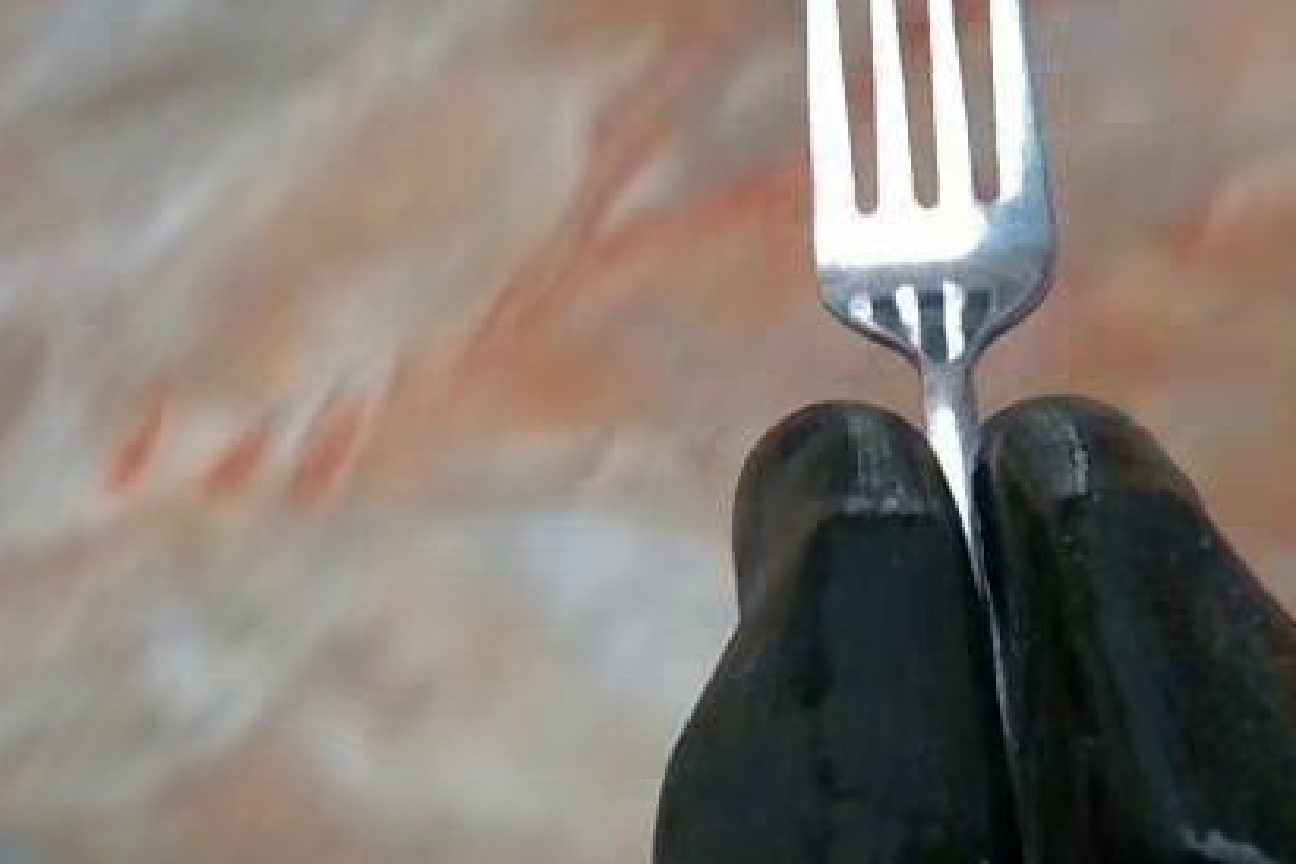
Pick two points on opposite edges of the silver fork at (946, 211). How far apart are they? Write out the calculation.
Actual size ≈ 2.2 cm
Edge pixels: (813, 217), (1053, 208)
Size in pixels = √((1053 - 813)² + (217 - 208)²) = 240 px
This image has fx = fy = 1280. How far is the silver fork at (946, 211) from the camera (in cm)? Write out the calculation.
Depth = focal length · actual size / size in pixels = 1280 · 2.2 / 240 = 11.7 cm
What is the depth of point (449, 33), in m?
0.36
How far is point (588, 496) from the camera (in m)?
0.24
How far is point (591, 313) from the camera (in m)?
0.28
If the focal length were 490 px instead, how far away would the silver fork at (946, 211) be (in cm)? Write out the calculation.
Depth = focal length · actual size / size in pixels = 490 · 2.2 / 240 = 4.5 cm
